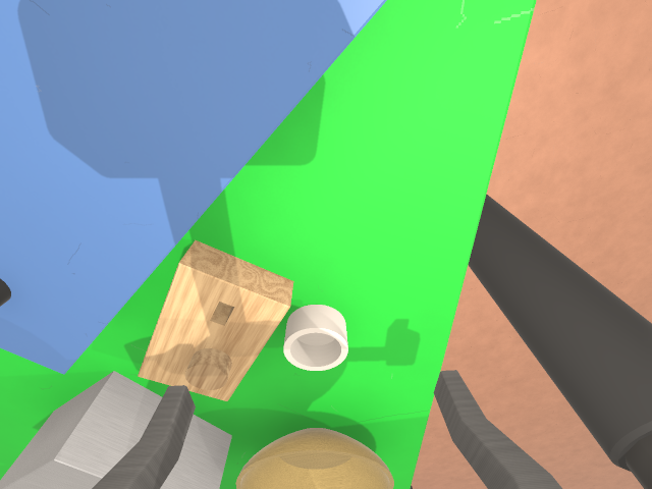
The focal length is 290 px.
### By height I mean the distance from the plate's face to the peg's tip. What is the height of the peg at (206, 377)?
0.009 m

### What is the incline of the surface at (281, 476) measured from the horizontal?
38 degrees

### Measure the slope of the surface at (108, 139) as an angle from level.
0 degrees

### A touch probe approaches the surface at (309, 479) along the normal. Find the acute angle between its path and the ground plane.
54 degrees

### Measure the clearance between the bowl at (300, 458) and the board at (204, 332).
0.045 m

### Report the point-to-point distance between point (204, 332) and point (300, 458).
0.157 m

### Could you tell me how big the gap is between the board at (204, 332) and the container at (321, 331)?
0.008 m

